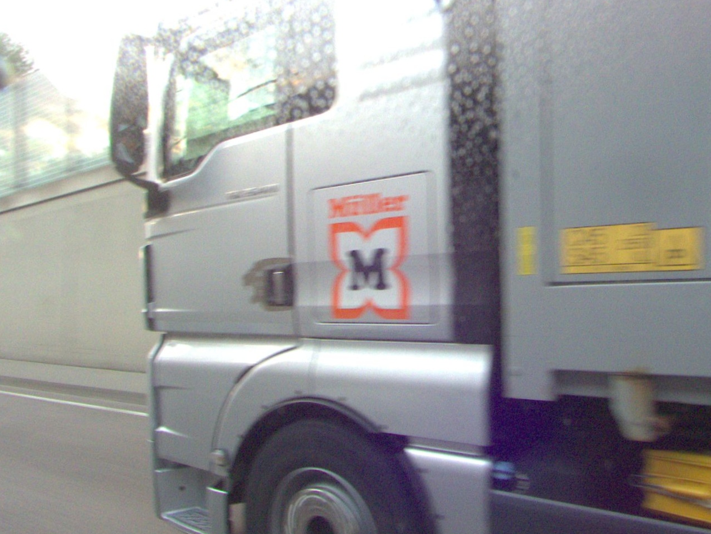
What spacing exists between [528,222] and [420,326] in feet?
1.91

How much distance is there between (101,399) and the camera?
27.7 feet

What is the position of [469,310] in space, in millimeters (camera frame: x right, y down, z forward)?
(424, 154, 1976)

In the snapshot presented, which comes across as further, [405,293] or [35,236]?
[35,236]

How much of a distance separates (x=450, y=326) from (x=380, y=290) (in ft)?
0.99

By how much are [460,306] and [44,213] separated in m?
13.6

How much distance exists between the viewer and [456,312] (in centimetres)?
202

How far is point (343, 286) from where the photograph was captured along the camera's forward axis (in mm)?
2170

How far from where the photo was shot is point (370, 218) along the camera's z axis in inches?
87.6

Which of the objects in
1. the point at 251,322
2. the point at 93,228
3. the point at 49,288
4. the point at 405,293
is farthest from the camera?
the point at 49,288

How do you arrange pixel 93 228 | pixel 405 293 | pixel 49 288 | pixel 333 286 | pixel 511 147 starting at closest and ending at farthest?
pixel 511 147
pixel 405 293
pixel 333 286
pixel 93 228
pixel 49 288

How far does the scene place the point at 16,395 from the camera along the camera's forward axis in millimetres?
9079

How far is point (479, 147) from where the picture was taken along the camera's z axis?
1.99 m

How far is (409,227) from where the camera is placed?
206 centimetres

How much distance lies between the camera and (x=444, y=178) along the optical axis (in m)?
2.01

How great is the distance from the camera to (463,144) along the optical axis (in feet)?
6.71

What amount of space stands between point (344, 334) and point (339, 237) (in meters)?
0.37

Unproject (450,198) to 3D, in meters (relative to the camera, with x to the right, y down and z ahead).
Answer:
(0.35, -0.24, 1.98)

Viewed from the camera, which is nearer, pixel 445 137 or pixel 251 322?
pixel 445 137

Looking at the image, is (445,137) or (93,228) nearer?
(445,137)

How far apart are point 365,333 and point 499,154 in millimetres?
845

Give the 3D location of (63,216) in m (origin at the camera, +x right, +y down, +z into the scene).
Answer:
(-6.43, -1.06, 12.84)

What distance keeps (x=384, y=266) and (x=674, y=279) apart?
989 mm
